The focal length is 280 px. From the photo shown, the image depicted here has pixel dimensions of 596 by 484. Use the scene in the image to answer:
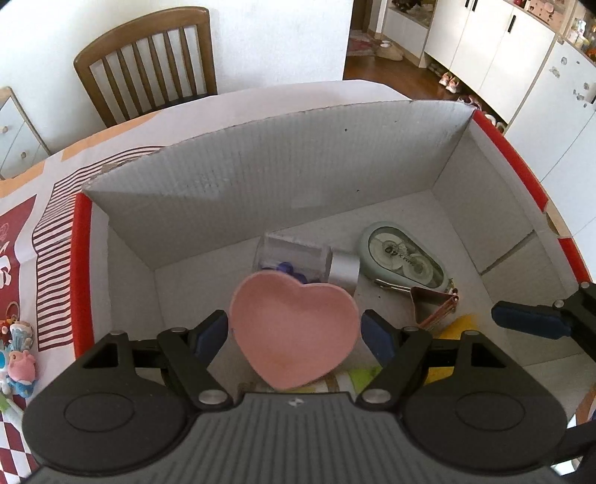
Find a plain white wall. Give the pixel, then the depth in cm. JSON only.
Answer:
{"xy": [279, 37], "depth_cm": 78.8}

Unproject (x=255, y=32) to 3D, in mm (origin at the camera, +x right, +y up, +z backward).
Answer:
(-137, 743, -739)

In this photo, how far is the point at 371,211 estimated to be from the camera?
0.237m

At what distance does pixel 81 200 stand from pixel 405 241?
0.224 metres

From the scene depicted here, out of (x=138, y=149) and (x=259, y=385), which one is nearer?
(x=259, y=385)

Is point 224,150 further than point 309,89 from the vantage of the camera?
No

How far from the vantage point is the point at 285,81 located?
97.2 centimetres

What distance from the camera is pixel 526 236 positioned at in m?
0.151

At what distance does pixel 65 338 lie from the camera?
174mm

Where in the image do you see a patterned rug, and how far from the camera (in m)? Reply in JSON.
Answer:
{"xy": [363, 45], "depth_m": 1.913}

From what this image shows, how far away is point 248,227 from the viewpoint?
0.682ft

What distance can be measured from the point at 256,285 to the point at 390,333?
71 millimetres

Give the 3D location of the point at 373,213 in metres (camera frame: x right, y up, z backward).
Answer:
(0.068, 0.030, -0.237)

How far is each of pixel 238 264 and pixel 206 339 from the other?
0.366 ft

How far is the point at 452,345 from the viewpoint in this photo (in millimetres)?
84

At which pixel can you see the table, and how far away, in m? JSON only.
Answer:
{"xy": [261, 101], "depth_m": 0.311}

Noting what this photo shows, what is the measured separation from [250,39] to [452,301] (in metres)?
1.005

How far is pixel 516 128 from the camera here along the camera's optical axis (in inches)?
48.56

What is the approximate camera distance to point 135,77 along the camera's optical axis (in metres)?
0.696

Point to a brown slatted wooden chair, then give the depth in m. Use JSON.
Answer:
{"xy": [147, 63], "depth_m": 0.683}

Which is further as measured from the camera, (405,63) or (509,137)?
(405,63)
